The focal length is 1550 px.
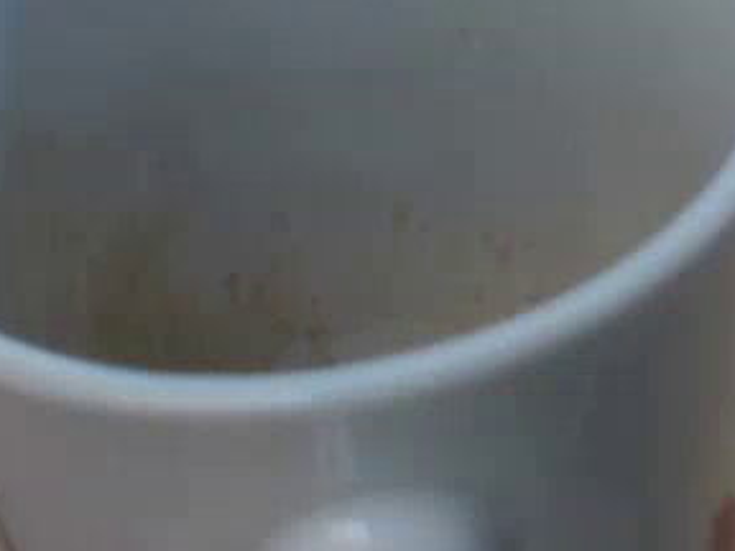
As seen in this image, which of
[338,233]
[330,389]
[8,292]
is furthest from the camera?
[338,233]

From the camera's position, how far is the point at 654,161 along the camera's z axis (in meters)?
0.162

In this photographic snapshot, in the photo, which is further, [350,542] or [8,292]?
[8,292]

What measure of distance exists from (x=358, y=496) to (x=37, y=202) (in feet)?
0.205

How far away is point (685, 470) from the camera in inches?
5.04

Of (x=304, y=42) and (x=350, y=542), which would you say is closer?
(x=350, y=542)

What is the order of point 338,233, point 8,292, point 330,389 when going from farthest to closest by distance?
point 338,233, point 8,292, point 330,389

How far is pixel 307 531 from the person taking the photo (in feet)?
0.369

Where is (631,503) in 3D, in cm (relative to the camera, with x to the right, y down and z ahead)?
(2.1, 1.8, 12.4)

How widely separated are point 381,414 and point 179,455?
0.60 inches

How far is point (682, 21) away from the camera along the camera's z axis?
14.9 centimetres

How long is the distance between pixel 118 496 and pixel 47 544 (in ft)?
0.048

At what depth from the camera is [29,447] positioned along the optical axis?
12.0cm

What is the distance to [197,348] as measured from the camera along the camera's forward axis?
18.8 cm

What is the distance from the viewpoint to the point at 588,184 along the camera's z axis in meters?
0.173

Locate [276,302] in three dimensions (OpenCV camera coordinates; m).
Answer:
(-0.011, 0.003, 0.194)

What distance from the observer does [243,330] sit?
193 mm

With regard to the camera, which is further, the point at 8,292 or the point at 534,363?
the point at 8,292

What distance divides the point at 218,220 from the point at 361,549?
8.0 centimetres

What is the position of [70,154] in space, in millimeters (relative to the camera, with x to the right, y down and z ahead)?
(-30, -12, 163)

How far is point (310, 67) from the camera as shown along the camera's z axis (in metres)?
0.175

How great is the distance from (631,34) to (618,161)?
0.016 meters

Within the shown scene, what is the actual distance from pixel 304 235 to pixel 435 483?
0.080 meters
